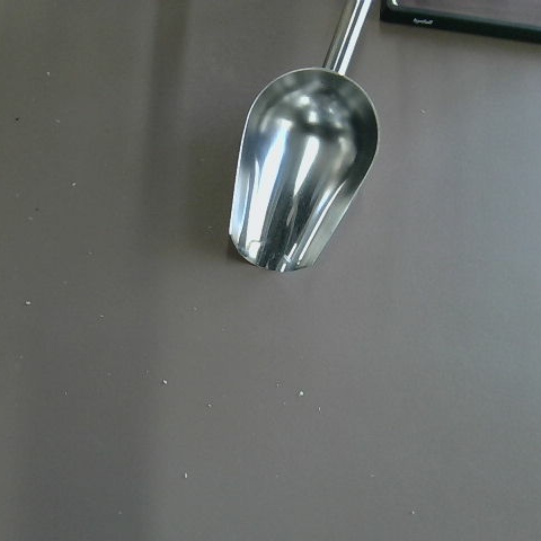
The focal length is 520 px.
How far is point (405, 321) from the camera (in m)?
0.406
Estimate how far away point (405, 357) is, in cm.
40.3
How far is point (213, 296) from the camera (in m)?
0.399
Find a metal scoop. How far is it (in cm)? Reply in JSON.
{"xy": [302, 168], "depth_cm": 39.0}
